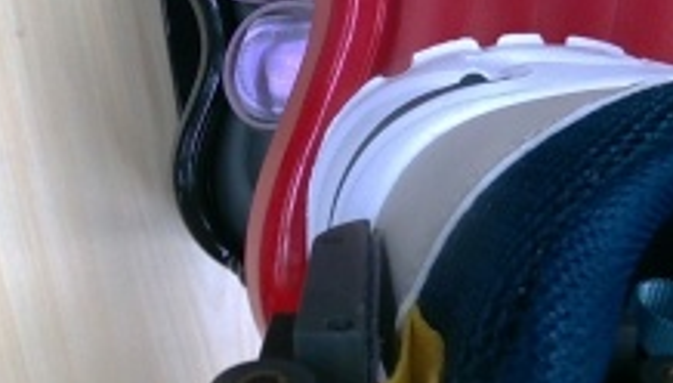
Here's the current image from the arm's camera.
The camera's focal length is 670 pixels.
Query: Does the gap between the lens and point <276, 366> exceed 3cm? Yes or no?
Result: Yes
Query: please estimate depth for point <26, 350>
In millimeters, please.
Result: Around 454mm.
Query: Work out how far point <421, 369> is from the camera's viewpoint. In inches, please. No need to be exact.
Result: I'd estimate 3in.
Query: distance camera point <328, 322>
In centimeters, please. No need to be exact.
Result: 8cm.
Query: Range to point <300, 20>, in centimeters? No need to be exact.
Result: About 34cm.
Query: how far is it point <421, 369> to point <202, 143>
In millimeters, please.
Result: Estimated: 302mm.
